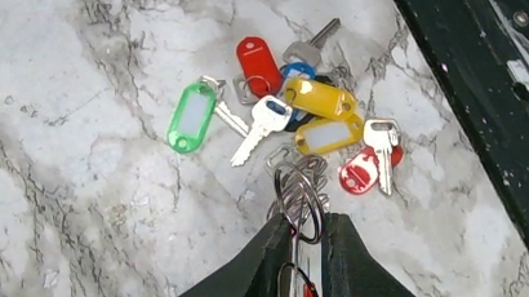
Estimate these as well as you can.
**Question:** Which of the yellow key located at x=327, y=101 or the green tag located at x=195, y=107 does not have the other one to its left, from the camera's view?
A) the yellow key
B) the green tag
**Answer:** B)

**Question:** If I tell a helper to swap the green tag located at x=195, y=107 with the yellow key located at x=327, y=101, in which direction would they carry the green tag located at x=195, y=107 across the image, right or left?
A) right
B) left
**Answer:** A)

